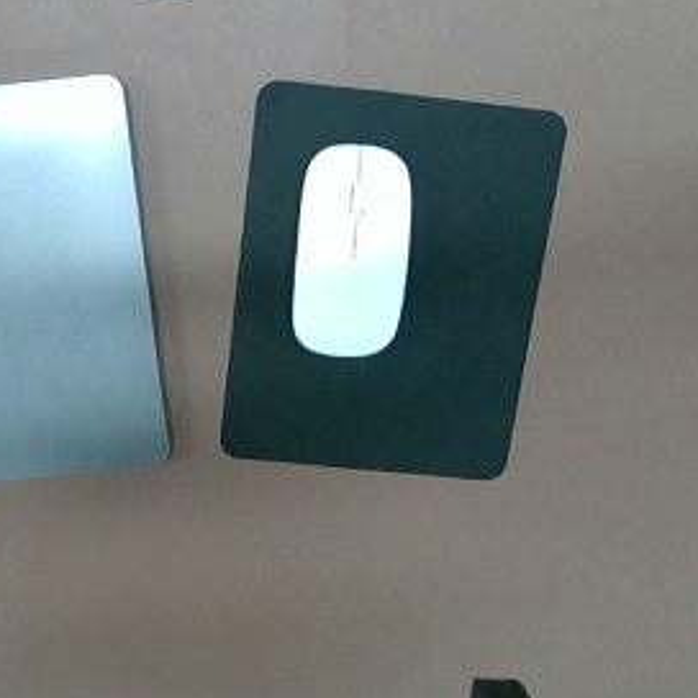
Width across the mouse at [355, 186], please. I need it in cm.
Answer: 5.9 centimeters
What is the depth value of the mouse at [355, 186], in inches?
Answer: 20.6 inches
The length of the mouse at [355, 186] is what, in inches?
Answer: 4.5 inches
